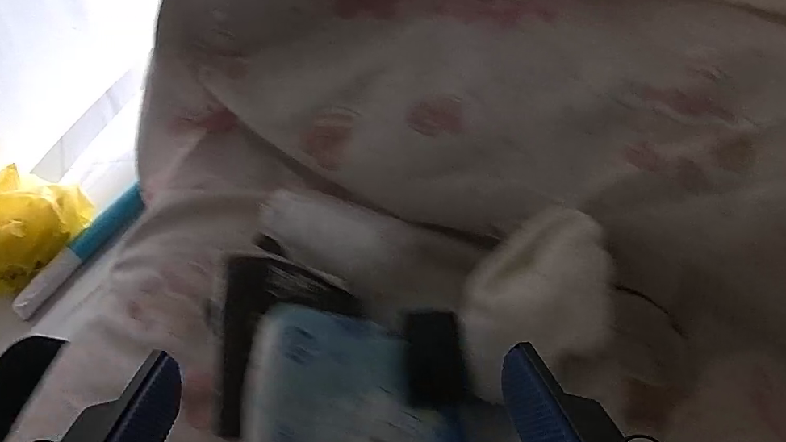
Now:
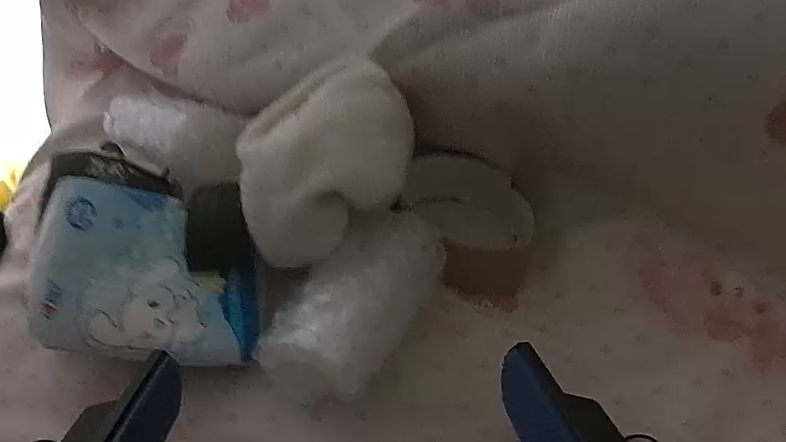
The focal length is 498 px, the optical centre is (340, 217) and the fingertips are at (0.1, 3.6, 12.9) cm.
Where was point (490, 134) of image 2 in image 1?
[662, 282]
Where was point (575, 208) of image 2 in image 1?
[713, 342]
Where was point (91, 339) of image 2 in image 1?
out of view
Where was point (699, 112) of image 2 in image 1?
out of view
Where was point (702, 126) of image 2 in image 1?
out of view
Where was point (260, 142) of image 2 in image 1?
[500, 294]
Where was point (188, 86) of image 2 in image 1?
[350, 185]
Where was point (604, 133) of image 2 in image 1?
[756, 292]
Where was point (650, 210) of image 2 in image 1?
[768, 347]
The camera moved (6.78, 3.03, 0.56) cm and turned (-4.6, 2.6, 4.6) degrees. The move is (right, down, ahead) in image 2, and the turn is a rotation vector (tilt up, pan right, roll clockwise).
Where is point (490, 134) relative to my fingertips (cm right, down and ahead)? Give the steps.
In image 1: (662, 282)
Lens distortion: too large to triangulate
Depth by eye ≈ 16.2 cm
Right of the camera ≈ 5.1 cm
Down from the camera ≈ -2.8 cm
Offset = (right, down, depth) - fingertips = (5.1, -2.8, 16.2) - (0.1, 3.6, 12.9) = (5.0, -6.4, 3.3) cm
Is that point where the fingertips would close? no
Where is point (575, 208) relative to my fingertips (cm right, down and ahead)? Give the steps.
In image 1: (713, 342)
Lens distortion: too large to triangulate
Depth by eye ≈ 16.2 cm
Right of the camera ≈ 8.3 cm
Down from the camera ≈ -0.3 cm
Offset = (right, down, depth) - fingertips = (8.3, -0.3, 16.2) - (0.1, 3.6, 12.9) = (8.2, -3.9, 3.3) cm
Is that point where the fingertips would close? no
